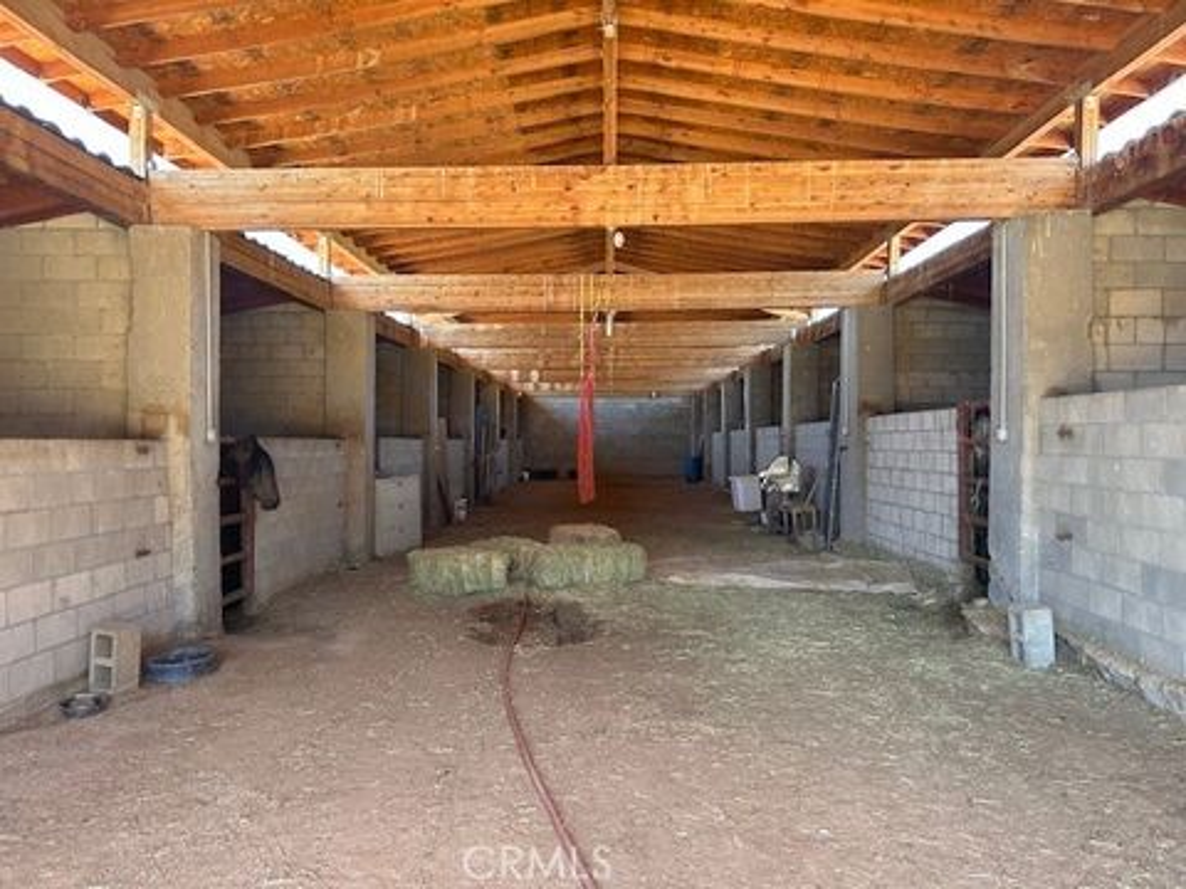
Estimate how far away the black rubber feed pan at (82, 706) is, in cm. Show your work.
Edges: (59, 706), (110, 703)
True size ≈ 24.4 cm
Apparent size = √((110 − 59)² + (706 − 703)²) = 51 px
Focal length ≈ 880 px
Distance from the camera = focal length × true size ÷ apparent size = 880 × 24.4 ÷ 51 = 421.0 cm
